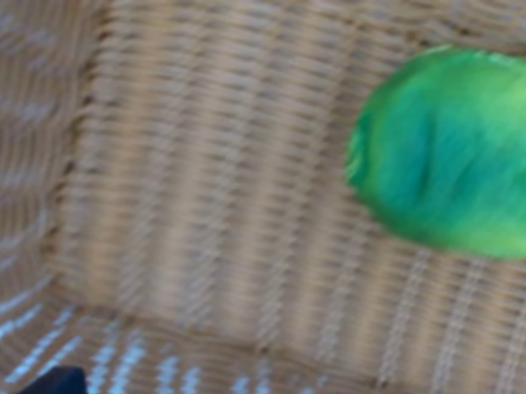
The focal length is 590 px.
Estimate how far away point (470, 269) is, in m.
0.227
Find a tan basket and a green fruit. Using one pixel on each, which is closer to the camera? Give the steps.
Tan basket: at (175, 243), depth: about 21.4 cm
Green fruit: at (476, 158), depth: about 16.5 cm
Depths: 16.5 < 21.4
Closer: green fruit
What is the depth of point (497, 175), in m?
0.165
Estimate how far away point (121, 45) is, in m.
0.205
